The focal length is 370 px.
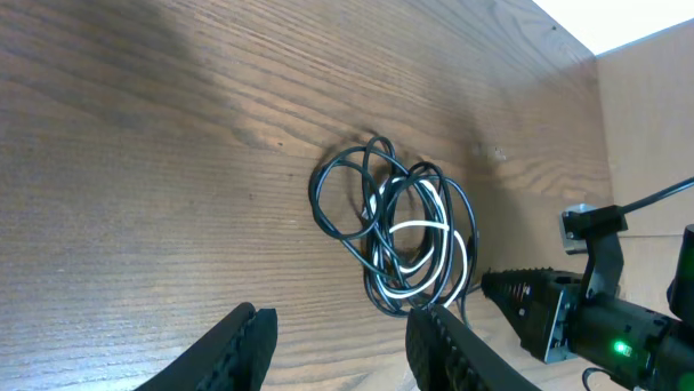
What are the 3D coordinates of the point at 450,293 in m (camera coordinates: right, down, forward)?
(0.108, 0.102, 0.389)

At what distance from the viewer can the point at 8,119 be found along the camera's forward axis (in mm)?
186

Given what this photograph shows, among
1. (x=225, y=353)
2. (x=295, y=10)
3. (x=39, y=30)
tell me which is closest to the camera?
(x=225, y=353)

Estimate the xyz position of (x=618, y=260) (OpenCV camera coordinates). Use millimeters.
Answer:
(228, 54, 311)

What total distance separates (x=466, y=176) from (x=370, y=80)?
172mm

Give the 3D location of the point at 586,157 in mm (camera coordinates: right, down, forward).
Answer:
(472, -75, 731)

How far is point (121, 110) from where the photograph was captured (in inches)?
8.66

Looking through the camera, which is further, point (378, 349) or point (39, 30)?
point (378, 349)

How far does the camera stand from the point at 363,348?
1.032ft

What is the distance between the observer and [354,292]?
0.316m

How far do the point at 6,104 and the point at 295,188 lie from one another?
0.174 metres

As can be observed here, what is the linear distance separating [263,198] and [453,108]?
0.282m

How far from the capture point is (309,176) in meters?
0.301

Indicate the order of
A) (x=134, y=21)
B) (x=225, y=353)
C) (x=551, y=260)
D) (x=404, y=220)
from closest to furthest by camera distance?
(x=225, y=353) → (x=134, y=21) → (x=404, y=220) → (x=551, y=260)

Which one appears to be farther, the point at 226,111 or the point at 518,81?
the point at 518,81

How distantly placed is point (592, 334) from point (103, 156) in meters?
0.355

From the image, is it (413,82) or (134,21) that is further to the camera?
(413,82)

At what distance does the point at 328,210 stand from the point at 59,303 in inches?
7.26

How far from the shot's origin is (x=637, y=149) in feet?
2.588

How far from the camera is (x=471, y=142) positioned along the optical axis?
1.530ft

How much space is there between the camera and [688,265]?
0.747 feet

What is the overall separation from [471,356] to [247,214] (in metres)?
0.218

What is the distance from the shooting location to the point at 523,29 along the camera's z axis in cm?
61.8
